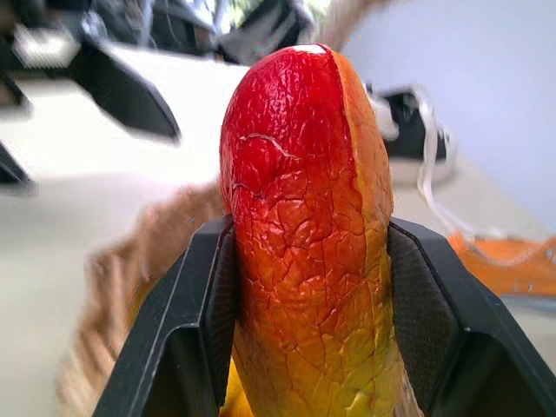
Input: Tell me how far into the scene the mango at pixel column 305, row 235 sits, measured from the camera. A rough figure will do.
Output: 7 cm
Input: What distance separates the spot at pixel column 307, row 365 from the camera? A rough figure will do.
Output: 8 cm
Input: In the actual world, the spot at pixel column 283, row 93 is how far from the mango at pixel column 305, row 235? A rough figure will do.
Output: 3 cm
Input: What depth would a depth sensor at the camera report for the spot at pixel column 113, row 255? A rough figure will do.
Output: 14 cm
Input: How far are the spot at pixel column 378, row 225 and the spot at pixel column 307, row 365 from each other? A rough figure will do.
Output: 4 cm
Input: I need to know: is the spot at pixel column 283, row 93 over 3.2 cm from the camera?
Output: yes
